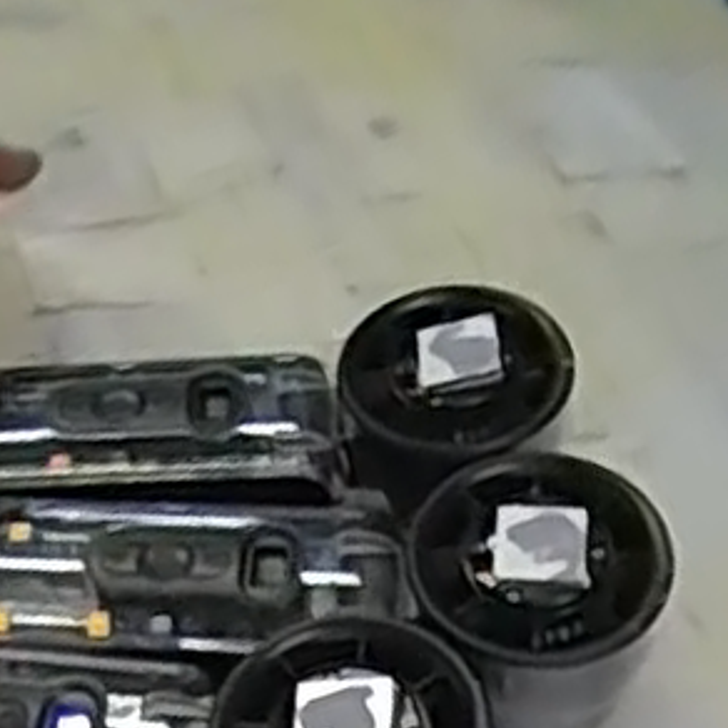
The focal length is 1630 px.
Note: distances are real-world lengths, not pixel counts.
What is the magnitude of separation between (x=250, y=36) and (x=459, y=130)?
9.3cm

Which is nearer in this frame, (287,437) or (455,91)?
(287,437)

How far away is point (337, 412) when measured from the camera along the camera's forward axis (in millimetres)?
427

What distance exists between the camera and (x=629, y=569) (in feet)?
1.23

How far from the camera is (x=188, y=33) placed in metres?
0.62

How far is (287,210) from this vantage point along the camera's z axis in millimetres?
537

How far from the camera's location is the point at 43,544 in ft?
1.35

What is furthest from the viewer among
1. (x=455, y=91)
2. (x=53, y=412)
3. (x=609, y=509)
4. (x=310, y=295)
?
(x=455, y=91)

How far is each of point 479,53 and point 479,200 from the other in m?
0.10

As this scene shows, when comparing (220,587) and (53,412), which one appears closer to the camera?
(220,587)

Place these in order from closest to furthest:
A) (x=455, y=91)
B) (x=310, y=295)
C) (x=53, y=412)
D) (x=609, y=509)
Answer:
1. (x=609, y=509)
2. (x=53, y=412)
3. (x=310, y=295)
4. (x=455, y=91)

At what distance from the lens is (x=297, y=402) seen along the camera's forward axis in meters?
0.43

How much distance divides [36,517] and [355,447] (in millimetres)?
85

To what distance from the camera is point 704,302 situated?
0.52 m

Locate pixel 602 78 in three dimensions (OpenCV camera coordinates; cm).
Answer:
(8.4, -10.1, 58.5)

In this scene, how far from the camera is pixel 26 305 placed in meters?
0.50

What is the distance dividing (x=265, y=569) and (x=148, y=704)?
1.75 inches

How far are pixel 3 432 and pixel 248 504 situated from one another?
76 millimetres

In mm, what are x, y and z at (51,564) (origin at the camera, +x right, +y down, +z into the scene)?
(-80, 51, 414)

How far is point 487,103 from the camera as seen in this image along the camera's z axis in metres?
0.60

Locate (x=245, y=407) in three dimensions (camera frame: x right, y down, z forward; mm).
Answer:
(-31, 11, 431)

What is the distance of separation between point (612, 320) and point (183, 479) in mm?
164

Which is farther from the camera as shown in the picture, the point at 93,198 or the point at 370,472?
the point at 93,198
